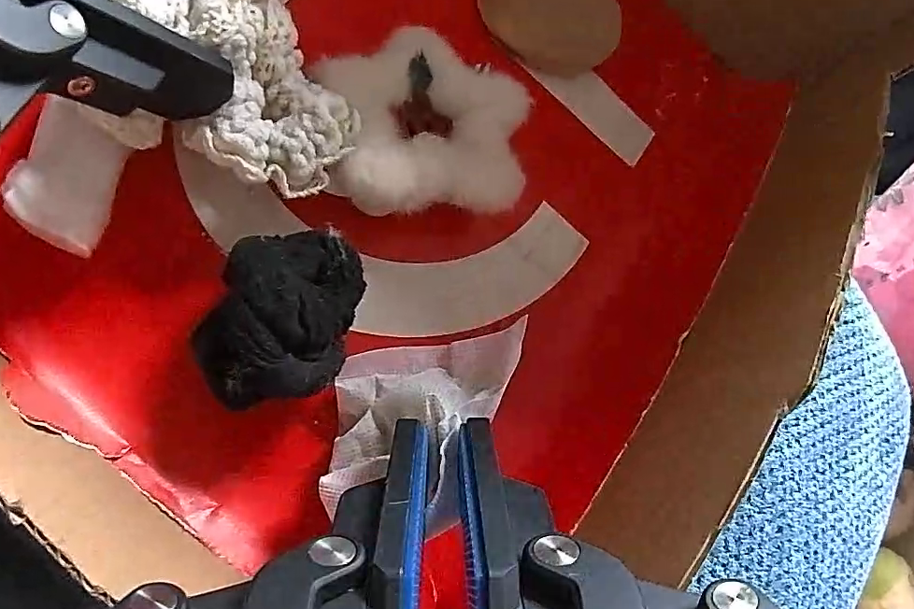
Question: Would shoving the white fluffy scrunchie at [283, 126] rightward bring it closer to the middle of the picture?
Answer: yes

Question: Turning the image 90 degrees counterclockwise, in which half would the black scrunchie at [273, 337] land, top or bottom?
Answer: bottom

